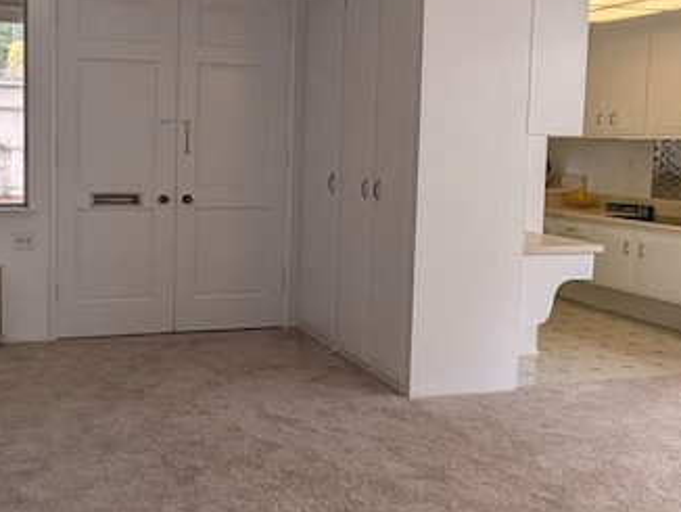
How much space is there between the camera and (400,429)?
11.9ft

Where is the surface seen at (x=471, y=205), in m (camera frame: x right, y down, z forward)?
(0.67, -0.28, 4.08)

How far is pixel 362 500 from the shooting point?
2.89m

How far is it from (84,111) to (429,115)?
2229 mm

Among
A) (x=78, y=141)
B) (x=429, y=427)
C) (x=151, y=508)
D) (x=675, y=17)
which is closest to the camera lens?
(x=151, y=508)

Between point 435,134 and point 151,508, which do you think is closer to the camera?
point 151,508

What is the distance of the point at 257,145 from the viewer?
203 inches

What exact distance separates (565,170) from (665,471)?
14.4 ft

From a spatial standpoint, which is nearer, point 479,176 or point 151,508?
point 151,508

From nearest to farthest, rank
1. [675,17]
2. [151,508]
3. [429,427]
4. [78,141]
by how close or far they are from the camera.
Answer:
[151,508] < [429,427] < [78,141] < [675,17]

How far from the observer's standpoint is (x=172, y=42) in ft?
15.6

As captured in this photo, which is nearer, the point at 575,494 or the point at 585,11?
the point at 575,494

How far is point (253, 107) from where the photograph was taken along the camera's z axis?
5077 mm

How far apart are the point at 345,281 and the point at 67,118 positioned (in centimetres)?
207

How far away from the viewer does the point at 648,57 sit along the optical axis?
6171mm

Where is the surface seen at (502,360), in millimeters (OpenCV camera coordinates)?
(850, 557, 4306)

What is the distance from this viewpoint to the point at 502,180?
4.14m

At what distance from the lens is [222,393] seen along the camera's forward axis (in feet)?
12.9

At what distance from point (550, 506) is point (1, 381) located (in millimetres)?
2748

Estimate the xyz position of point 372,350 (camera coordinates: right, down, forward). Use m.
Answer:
(0.16, 0.53, 4.42)

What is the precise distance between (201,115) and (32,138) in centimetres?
115

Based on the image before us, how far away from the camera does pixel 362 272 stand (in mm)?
4508

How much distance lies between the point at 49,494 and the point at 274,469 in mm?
900
